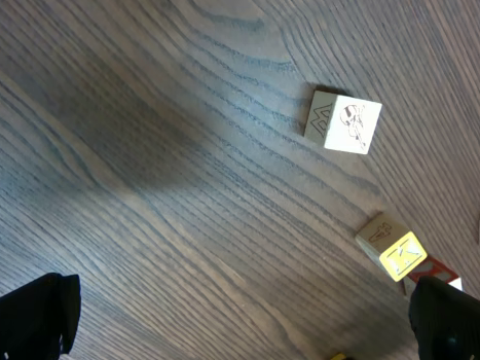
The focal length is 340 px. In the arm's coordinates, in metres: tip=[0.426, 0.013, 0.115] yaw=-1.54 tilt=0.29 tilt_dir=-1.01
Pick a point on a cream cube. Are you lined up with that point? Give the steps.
Cream cube: at (341, 122)
Where the gripper would land: (182, 170)
Gap right in the picture ~ 0.088 m
Gap up in the picture ~ 0.031 m
Picture right, in the arm's axes = (cos(yaw), sin(yaw)) = (cos(-1.54), sin(-1.54)) = (0.031, -1.000)
Picture up, in the arm's axes = (-sin(yaw), cos(yaw)) = (1.000, 0.031)
Move = gap right * picture right + gap up * picture up = 0.088 * (0.031, -1.000) + 0.031 * (1.000, 0.031) = (0.034, -0.087) m
Target = tip + move = (0.426, 0.013) + (0.034, -0.087) = (0.460, -0.074) m
Distance to move = sqrt(0.034**2 + (-0.087)**2) = 0.093 m
Lined up (within 0.02 m)? 0.093 >= 0.02, so no
